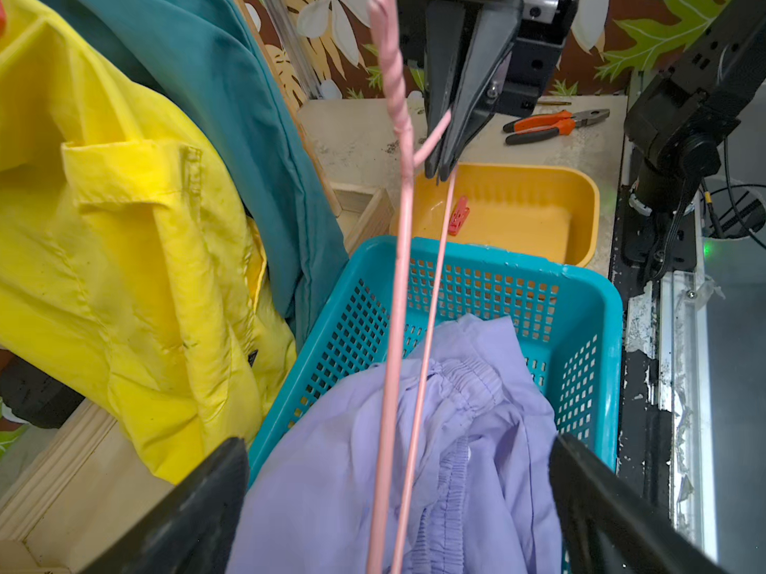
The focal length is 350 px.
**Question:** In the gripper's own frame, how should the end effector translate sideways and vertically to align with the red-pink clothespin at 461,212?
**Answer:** 3 inches right, 4 inches down.

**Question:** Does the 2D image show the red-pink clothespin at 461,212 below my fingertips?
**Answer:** No.

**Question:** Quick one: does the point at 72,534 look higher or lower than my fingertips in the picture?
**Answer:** Lower.

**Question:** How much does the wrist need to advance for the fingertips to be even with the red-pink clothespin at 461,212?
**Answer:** 17 inches.

